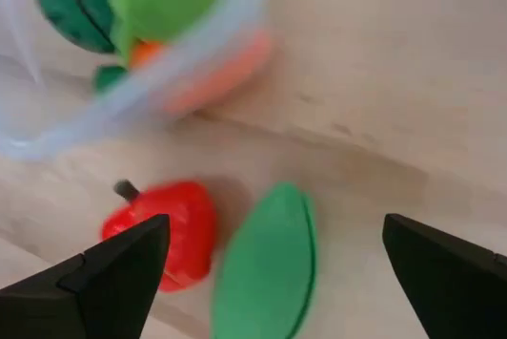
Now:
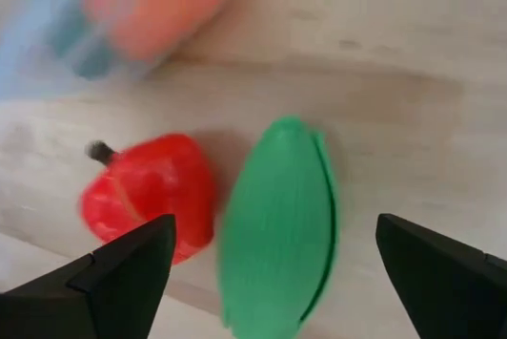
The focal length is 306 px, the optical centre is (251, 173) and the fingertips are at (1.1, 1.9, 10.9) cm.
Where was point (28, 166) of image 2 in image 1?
[44, 182]
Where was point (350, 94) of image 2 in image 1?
[337, 167]
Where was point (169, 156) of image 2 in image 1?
[184, 201]
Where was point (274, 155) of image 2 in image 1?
[272, 214]
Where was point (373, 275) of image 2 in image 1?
[346, 314]
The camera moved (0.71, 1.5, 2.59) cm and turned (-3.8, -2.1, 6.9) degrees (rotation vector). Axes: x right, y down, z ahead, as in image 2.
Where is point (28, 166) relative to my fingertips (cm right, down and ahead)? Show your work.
Same point in image 1: (44, 182)
Lens distortion: small
With the camera's turn undone = (44, 182) rotated by (3.8, 2.1, -6.9) degrees = (62, 185)
Parallax in x = 62 - 28 = 34 px
Pixels from centre = 62 - 251 = -189 px
Depth = (focal length * move right - pixels from centre * move ahead) / parallax = (306 * 0.71 - (-189) * 2.59) / 34 = (217.26 - (-489.51)) / 34 = 706.77 / 34 = 20.8 cm
Right of the camera ≈ -15.4 cm
Down from the camera ≈ -0.5 cm
Offset = (right, down, depth) - fingertips = (-15.4, -0.5, 20.8) - (1.1, 1.9, 10.9) = (-16.5, -2.4, 9.9) cm
Is that point where the fingertips would close? no
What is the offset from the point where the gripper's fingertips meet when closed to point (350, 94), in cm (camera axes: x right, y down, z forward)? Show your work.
Same point in image 1: (337, 167)
Lens distortion: small
With the camera's turn undone = (337, 167) rotated by (3.8, 2.1, -6.9) degrees = (347, 135)
Parallax in y = 135 - 94 = 41 px
Pixels from centre = 135 - 173 = -38 px
Depth = (focal length * move down - pixels from centre * move ahead) / parallax = (306 * 1.5 - (-38) * 2.59) / 41 = (459 - (-98.42)) / 41 = 557.42 / 41 = 13.6 cm
Right of the camera = (x - centre x) * depth / focal length = (350 - 251) * 13.6 / 306 = 4.4 cm
Down from the camera = (y - centre y) * depth / focal length = (94 - 173) * 13.6 / 306 = -3.5 cm
Offset = (right, down, depth) - fingertips = (4.4, -3.5, 13.6) - (1.1, 1.9, 10.9) = (3.3, -5.4, 2.7) cm
Is that point where the fingertips would close? no
